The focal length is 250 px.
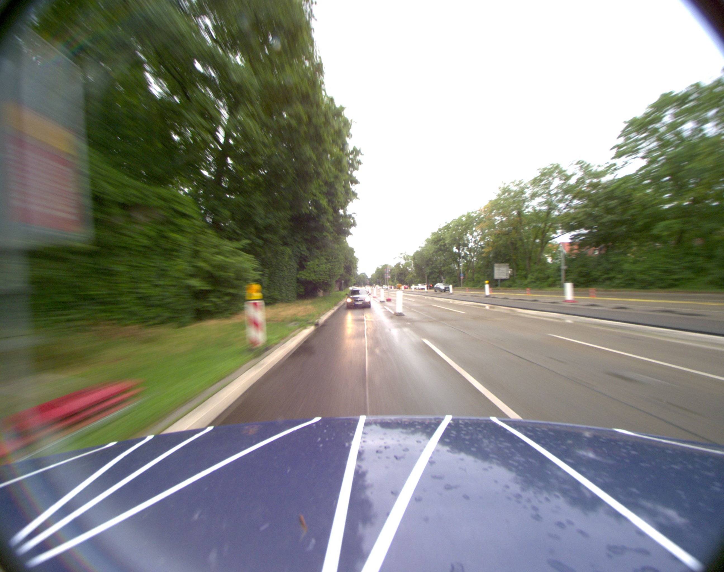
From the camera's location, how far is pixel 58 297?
660cm

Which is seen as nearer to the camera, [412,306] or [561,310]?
[561,310]

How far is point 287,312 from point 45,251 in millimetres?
12490

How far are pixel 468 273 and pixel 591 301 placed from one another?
45452 millimetres

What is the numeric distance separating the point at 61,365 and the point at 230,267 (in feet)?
19.7

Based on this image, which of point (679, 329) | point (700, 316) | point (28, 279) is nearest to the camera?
point (28, 279)

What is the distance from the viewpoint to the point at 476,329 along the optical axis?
881 centimetres

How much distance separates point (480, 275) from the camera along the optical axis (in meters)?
55.1

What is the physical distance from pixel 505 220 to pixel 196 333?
46.3 meters

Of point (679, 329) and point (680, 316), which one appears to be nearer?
point (679, 329)

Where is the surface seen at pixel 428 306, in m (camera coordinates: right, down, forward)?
(4.69, 1.25, 18.22)

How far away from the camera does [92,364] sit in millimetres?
4728

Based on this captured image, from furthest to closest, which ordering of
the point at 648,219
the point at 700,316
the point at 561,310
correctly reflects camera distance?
the point at 648,219
the point at 561,310
the point at 700,316

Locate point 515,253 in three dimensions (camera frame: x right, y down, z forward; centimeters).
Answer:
(2483, -582, 4163)

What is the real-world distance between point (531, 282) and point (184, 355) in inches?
1673

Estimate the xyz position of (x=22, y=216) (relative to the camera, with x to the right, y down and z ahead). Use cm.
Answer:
(-266, -56, 199)

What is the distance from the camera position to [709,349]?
18.9 ft

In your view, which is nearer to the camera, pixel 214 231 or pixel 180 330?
pixel 180 330

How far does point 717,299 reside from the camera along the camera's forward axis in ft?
49.9

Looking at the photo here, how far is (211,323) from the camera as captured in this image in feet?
31.8

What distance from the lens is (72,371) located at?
14.4 ft

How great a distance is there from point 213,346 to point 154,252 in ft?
13.4

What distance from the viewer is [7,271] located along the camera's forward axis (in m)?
4.23
